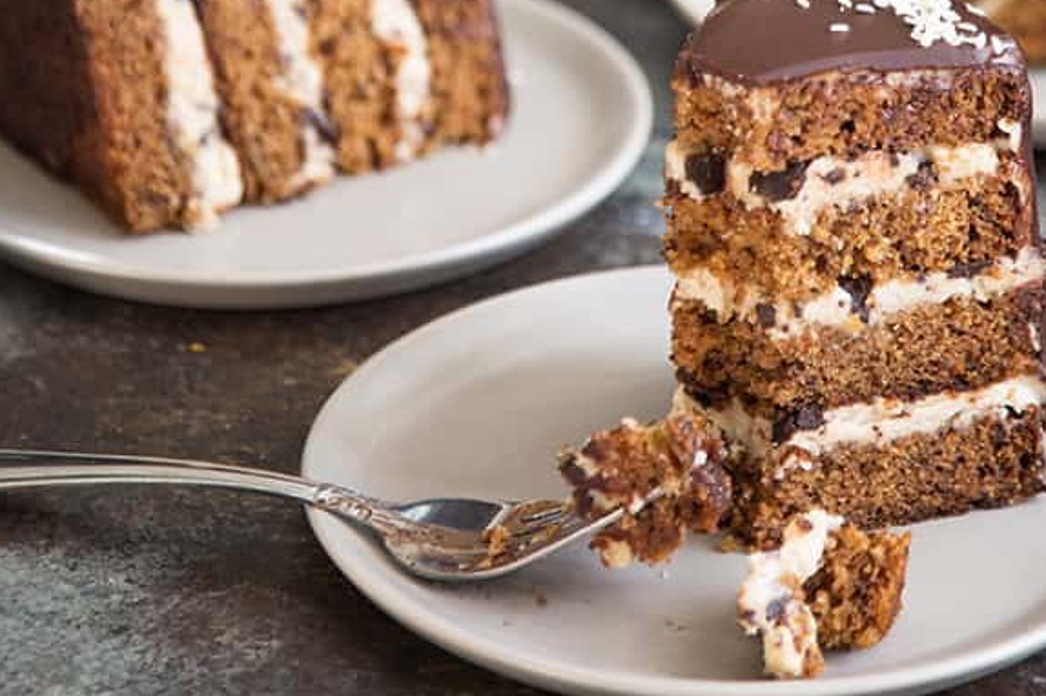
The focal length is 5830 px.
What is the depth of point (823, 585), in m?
1.081
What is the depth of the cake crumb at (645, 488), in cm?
110.5
